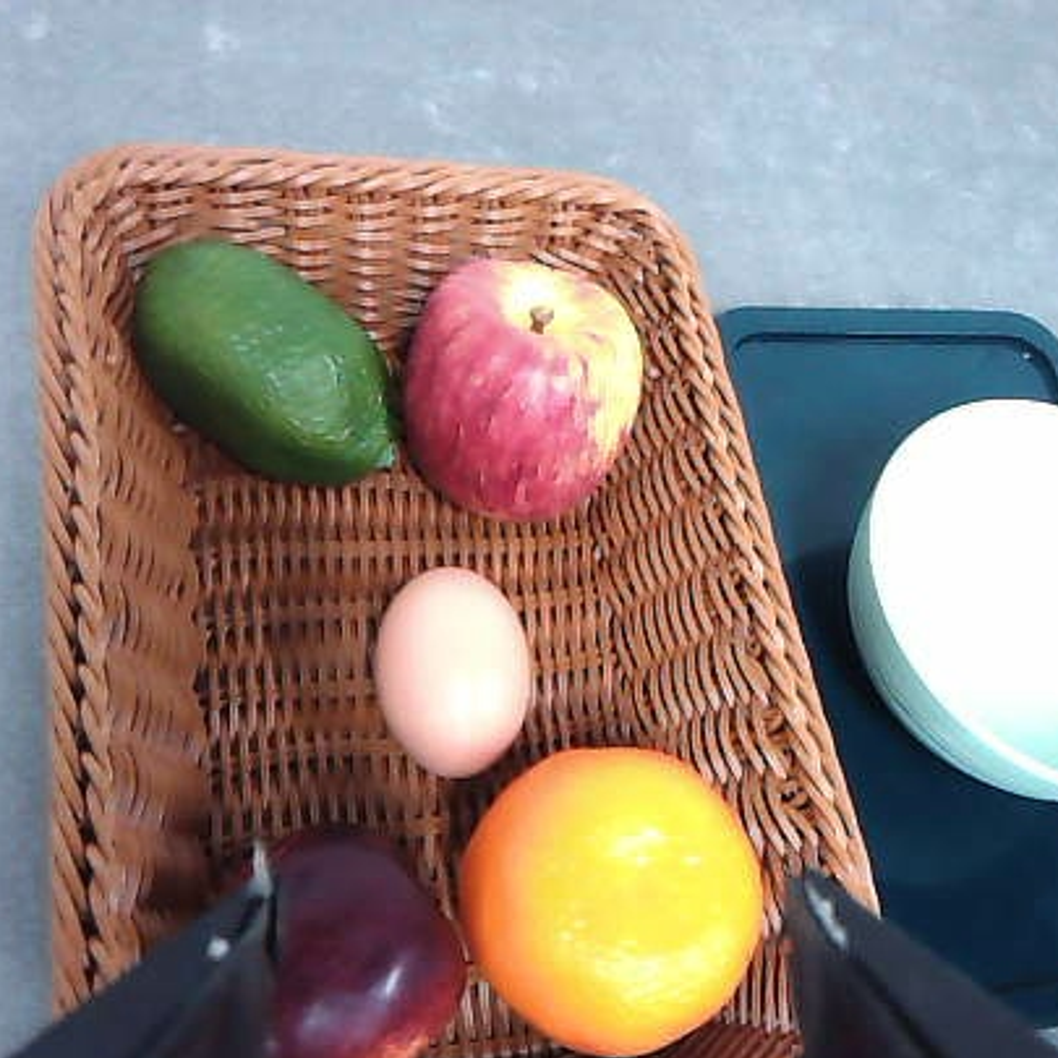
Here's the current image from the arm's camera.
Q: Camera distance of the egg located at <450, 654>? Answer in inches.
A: about 12.7 inches
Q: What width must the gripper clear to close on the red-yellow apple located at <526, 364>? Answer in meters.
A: about 0.067 meters
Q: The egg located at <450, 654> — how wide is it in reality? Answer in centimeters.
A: about 4.3 centimeters
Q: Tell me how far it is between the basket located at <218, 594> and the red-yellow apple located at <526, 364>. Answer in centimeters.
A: about 11.4 centimeters
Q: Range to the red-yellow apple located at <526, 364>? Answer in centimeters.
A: about 32.7 centimeters
